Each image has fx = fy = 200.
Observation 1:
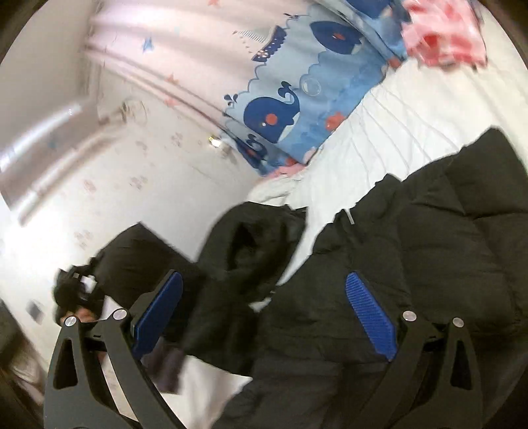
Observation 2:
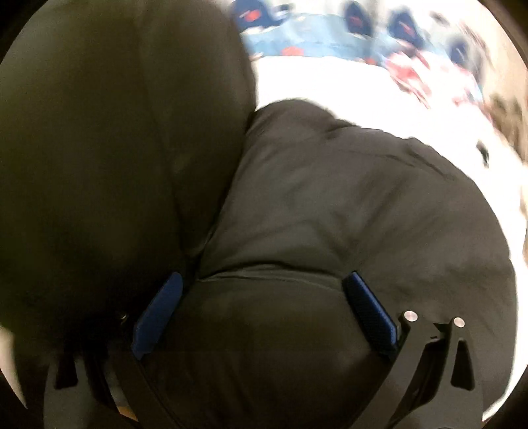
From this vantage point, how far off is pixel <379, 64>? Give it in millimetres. 584 mm
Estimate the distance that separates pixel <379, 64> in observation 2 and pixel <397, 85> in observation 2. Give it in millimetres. 244 mm
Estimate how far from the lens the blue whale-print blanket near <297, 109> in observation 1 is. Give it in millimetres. 766 mm
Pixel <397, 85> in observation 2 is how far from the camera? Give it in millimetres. 471 mm
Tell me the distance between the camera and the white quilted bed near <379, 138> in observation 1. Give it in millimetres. 445 mm
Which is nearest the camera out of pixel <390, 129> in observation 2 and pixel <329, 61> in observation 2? pixel <390, 129> in observation 2
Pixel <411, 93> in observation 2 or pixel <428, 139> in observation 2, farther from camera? pixel <411, 93> in observation 2
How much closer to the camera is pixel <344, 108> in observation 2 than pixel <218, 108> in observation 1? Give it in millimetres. 476 mm
